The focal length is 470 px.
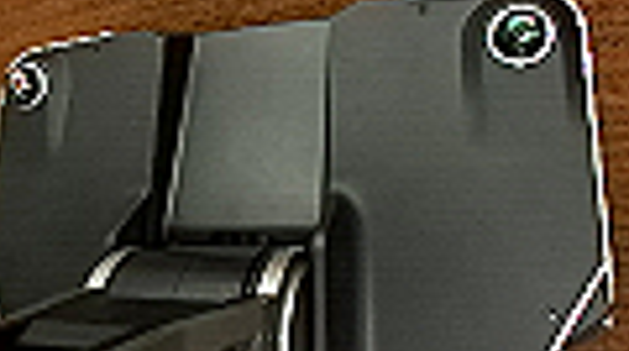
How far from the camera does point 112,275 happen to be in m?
0.389

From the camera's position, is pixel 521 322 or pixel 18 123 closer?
pixel 521 322

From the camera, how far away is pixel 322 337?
383 millimetres

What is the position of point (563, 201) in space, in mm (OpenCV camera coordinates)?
(198, 21, 365)

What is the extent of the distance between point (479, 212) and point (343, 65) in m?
0.182

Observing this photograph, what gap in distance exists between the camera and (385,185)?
0.410 m

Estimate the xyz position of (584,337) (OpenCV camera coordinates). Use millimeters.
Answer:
(208, 126, 357)

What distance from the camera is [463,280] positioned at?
37.9 cm

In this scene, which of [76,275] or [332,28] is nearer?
[332,28]

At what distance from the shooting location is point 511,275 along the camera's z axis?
369 millimetres

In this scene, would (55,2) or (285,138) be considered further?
(55,2)

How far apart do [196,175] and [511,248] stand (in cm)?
31.8

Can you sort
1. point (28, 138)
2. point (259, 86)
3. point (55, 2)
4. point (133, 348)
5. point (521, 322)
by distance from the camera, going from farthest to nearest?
point (55, 2) → point (28, 138) → point (259, 86) → point (521, 322) → point (133, 348)

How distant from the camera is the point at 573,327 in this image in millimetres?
353

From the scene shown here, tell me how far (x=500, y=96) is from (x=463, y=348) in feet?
0.679

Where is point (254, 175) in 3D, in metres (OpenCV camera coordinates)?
(-0.060, 0.000, 0.488)

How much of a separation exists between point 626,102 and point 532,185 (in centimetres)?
34.2

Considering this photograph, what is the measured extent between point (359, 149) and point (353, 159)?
1.1cm

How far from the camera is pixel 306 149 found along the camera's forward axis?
466 millimetres

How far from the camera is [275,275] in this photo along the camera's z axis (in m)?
0.352

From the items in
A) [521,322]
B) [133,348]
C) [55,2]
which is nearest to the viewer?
[133,348]

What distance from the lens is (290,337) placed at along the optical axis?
1.127 feet

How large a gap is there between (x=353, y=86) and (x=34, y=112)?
0.384 metres
